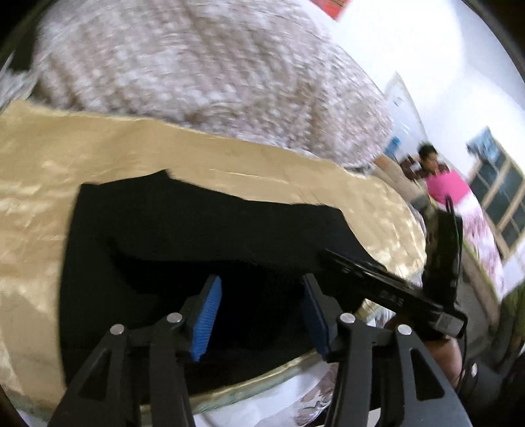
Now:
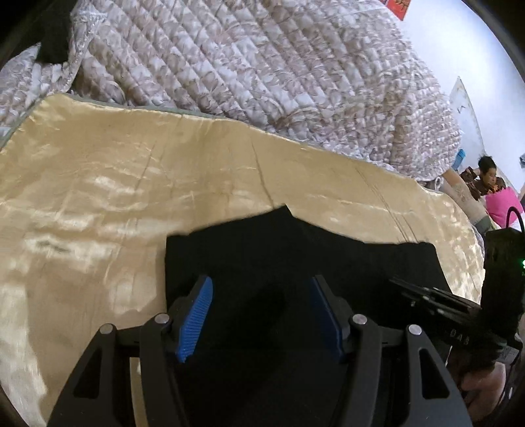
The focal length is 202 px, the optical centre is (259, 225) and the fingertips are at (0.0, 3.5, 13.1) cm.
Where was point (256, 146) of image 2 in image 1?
[163, 136]
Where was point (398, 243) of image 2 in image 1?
[291, 203]
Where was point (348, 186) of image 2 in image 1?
[245, 163]
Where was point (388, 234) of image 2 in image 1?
[281, 198]
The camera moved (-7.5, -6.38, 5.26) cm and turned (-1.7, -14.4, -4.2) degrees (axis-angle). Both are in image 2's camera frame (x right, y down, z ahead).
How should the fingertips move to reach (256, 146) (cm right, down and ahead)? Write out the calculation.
Same point in image 1: (163, 136)
Lens distortion: too large to triangulate
Estimated depth ≈ 30.5 cm
Right of the camera ≈ -0.4 cm
Down from the camera ≈ -12.6 cm
Offset = (right, down, depth) - fingertips = (-0.4, -12.6, 30.5) - (0.0, 3.5, 13.1) = (-0.4, -16.1, 17.4) cm
Is that point where the fingertips would close? no
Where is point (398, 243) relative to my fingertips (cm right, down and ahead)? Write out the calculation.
Same point in image 1: (291, 203)
Lens distortion: too large to triangulate
Estimated depth ≈ 24.6 cm
Right of the camera ≈ 20.5 cm
Down from the camera ≈ 2.6 cm
Offset = (right, down, depth) - fingertips = (20.5, 2.6, 24.6) - (0.0, 3.5, 13.1) = (20.5, -0.9, 11.5) cm
Is that point where the fingertips would close? no
